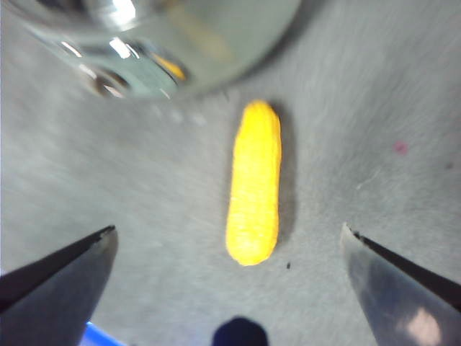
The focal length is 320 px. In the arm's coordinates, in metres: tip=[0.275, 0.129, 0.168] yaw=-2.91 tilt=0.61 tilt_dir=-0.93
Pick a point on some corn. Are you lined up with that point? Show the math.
Corn: at (253, 182)
Spot straight below the gripper: (279, 234)
Error right in the picture ≈ -0.019 m
Error up in the picture ≈ 0.041 m
Picture right, in the arm's axes = (cos(yaw), sin(yaw)) = (cos(-2.91), sin(-2.91)) = (-0.973, -0.230)
Picture up, in the arm's axes = (-sin(yaw), cos(yaw)) = (0.230, -0.973)
Move = error right · picture right + error up · picture up = -0.019 · (-0.973, -0.230) + 0.041 · (0.230, -0.973) = (0.028, -0.036) m
Target = tip + move = (0.275, 0.129) + (0.028, -0.036) = (0.303, 0.093) m
Distance to move = √(0.028² + (-0.036)²) = 0.046 m
Lined up (within 0.02 m)? 0.046 ≥ 0.02, so no
